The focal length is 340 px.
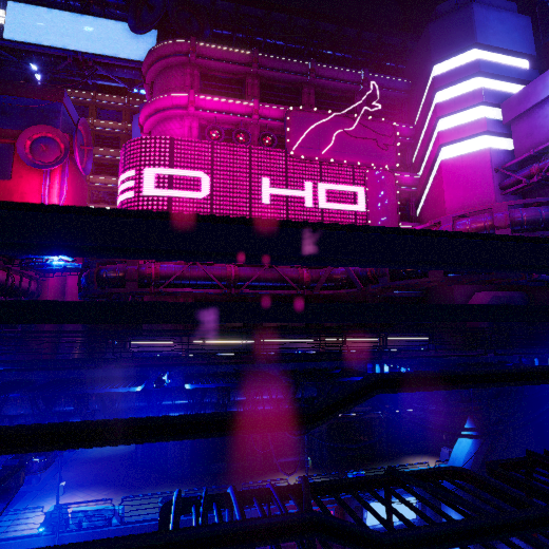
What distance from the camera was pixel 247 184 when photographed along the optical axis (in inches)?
996

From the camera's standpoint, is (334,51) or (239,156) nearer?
(239,156)

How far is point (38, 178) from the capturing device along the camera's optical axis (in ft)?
98.6

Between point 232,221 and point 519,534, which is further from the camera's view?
point 519,534

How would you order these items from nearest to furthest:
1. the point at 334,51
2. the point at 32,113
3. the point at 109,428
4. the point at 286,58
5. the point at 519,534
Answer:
the point at 109,428, the point at 519,534, the point at 286,58, the point at 32,113, the point at 334,51

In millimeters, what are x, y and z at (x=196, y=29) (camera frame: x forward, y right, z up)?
(28511, -6570, 20706)

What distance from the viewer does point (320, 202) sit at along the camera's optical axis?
2662 centimetres

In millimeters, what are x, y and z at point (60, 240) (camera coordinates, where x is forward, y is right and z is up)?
(646, -415, 67)

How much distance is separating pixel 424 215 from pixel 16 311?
3224 centimetres

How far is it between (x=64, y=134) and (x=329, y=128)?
78.2 feet

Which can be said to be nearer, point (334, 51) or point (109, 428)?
point (109, 428)

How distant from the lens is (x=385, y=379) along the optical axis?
838 millimetres

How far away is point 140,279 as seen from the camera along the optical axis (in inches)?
822

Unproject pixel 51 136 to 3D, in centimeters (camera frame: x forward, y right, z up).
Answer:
(2982, -2000, 1234)

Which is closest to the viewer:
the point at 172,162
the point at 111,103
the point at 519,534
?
the point at 519,534

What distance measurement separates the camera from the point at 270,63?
2857 cm

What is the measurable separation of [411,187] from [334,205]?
8.64 meters

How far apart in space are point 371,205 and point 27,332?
24.4 metres

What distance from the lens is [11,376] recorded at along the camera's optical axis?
10.3m

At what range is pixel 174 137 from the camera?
80.1ft

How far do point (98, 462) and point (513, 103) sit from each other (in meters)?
40.7

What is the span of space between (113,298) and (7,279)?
7.07 metres

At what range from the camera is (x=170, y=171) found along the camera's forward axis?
23976 millimetres
